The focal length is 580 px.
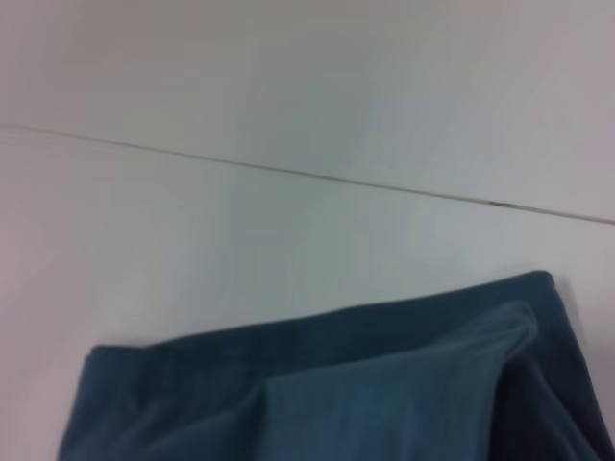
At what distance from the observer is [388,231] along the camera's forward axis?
1.160 feet

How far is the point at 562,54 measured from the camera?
397 mm

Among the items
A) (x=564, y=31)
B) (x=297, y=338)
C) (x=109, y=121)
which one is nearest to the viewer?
(x=297, y=338)

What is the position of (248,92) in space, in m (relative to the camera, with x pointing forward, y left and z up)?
(0.456, 0.051, 0.110)

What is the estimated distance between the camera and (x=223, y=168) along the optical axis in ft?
1.373

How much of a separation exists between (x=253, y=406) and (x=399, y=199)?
0.152 m

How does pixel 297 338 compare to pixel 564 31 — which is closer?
pixel 297 338

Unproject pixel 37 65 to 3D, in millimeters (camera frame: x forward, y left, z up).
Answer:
(553, 259, 157)

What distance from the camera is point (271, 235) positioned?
0.374 meters

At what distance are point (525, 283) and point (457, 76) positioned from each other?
0.168 meters

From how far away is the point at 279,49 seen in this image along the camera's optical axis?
0.475 metres

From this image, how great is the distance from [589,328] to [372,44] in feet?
0.873

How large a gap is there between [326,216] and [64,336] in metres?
0.182

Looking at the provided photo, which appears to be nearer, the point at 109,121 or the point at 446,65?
the point at 446,65

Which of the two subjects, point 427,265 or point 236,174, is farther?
point 236,174

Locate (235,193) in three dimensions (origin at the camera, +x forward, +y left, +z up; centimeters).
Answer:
(40.2, 5.4, 2.7)

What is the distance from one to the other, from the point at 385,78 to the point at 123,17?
28.5cm

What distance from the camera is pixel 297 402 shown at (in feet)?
1.002

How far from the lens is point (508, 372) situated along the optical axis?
287 mm

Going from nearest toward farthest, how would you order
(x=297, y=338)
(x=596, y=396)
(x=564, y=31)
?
(x=596, y=396) < (x=297, y=338) < (x=564, y=31)

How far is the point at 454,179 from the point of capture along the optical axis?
36.3cm

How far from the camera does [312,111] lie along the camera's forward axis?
427 mm

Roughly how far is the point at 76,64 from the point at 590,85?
430 millimetres
